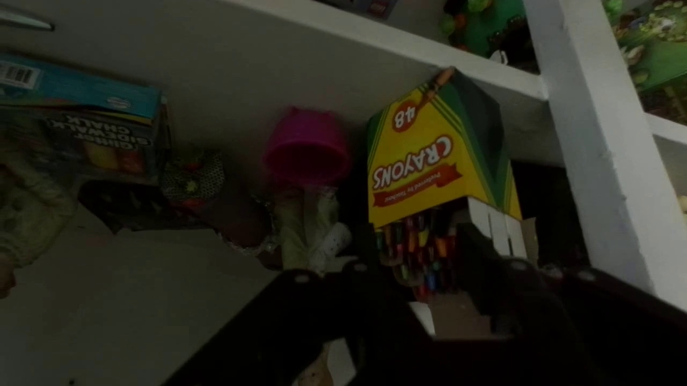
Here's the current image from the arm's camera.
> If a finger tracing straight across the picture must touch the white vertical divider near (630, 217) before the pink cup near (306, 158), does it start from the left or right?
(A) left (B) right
B
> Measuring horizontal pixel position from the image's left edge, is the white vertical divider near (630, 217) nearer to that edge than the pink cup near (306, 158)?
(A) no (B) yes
A
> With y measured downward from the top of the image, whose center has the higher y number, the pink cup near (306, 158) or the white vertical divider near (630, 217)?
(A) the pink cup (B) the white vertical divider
B
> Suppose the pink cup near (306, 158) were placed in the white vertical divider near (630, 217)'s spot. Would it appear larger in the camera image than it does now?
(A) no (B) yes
B
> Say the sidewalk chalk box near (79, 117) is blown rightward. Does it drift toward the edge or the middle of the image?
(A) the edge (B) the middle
B
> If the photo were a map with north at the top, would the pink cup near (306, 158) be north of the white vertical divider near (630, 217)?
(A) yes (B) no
A
